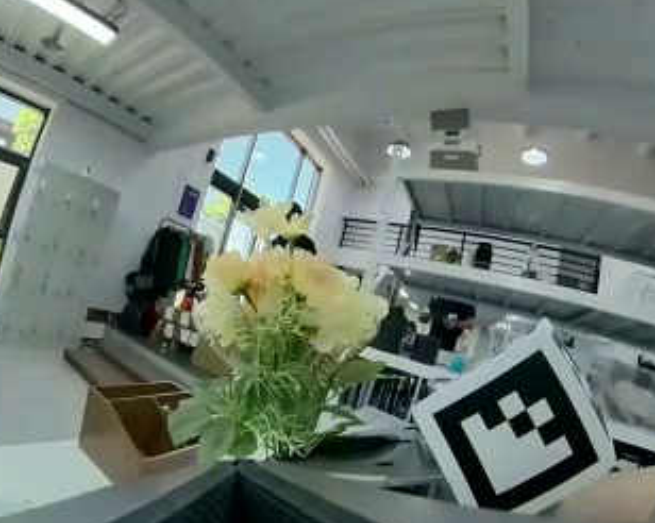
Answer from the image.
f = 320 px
Query: Estimate how far from the lens the point at (109, 375) is. (in m)
Result: About 2.08 meters from the camera.
Query: Range to the point at (90, 258), in m?
Result: Its depth is about 2.63 meters.
Query: Depth order question: does the point at (52, 392) come after the point at (349, 135) going away from the camera?
Result: nope
